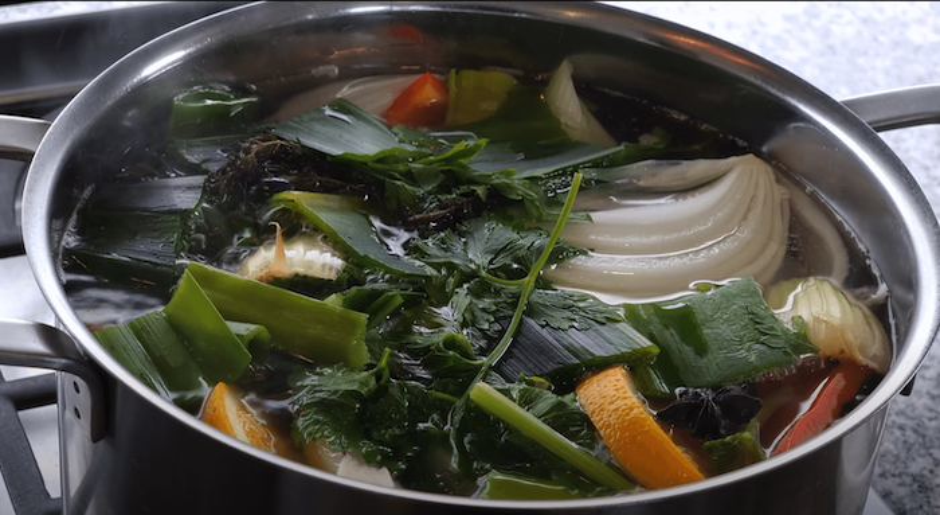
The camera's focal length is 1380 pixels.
> Estimate depth: the halved white onion at (685,238). Round it.
Approximately 42 centimeters.
> Quick sanity check: the green leek leaf at (713,339) more than 16 centimeters out from the camera?
Yep.
> What's the distance between the halved white onion at (685,238) and the orange slice at (634,432)? Round it.
Approximately 10 centimeters.
> What's the camera depth reading for the orange slice at (634,432)? Round it.
Approximately 34 centimeters.
